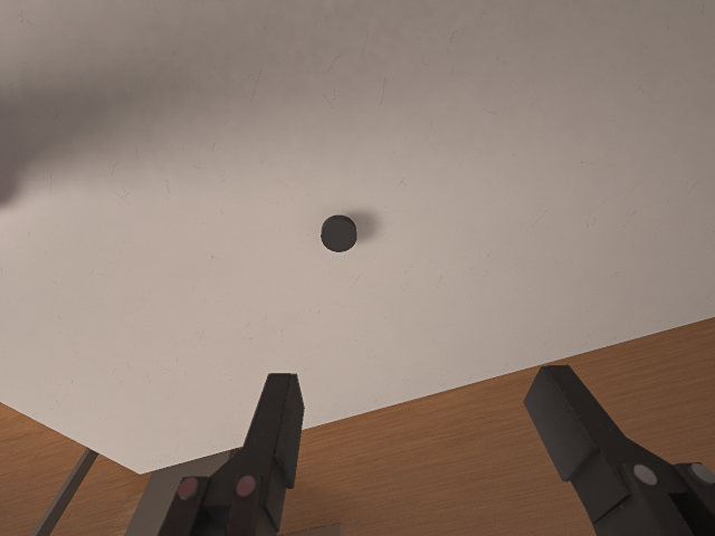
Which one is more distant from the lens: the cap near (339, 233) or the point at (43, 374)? point at (43, 374)
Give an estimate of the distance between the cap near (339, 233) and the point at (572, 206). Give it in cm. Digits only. 21.6
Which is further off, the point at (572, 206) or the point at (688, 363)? point at (688, 363)
